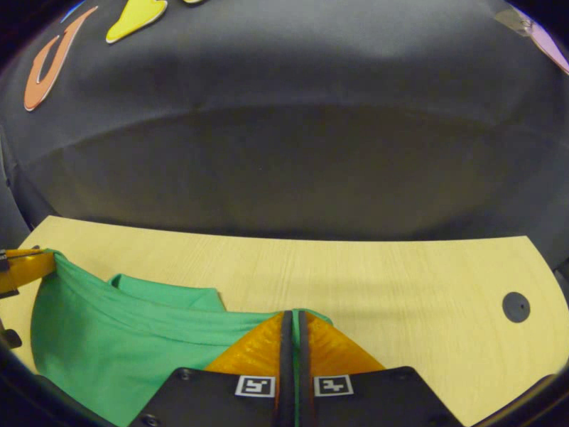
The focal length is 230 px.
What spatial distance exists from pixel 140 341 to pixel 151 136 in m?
0.256

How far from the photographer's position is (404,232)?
10.72 inches

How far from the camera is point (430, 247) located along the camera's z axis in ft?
0.846

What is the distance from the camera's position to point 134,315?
0.575 ft

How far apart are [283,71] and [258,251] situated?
23.0 centimetres

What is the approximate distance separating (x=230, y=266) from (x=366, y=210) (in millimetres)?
177

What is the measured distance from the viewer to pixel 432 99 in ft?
0.506

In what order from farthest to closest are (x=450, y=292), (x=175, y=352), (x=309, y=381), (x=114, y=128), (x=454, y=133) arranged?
(x=114, y=128) → (x=450, y=292) → (x=454, y=133) → (x=175, y=352) → (x=309, y=381)

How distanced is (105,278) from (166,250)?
0.110 meters

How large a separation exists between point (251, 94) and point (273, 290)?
22.3 centimetres

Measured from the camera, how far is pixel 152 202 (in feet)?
0.965

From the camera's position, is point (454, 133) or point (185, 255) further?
point (185, 255)

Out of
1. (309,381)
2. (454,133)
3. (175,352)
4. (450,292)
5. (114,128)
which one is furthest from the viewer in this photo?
(114,128)

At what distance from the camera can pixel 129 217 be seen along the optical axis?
1.078 feet

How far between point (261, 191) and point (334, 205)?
0.086 m

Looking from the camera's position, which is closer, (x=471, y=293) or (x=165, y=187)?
(x=471, y=293)

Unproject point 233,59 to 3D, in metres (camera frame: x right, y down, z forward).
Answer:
(-0.050, -0.165, 0.163)

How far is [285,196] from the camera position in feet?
0.849

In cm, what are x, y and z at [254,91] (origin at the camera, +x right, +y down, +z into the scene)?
(-2.9, -13.0, 18.3)

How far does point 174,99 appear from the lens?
0.194m

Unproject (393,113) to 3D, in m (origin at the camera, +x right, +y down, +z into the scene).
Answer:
(0.100, -0.106, 0.175)

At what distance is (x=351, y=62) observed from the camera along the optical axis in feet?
0.491
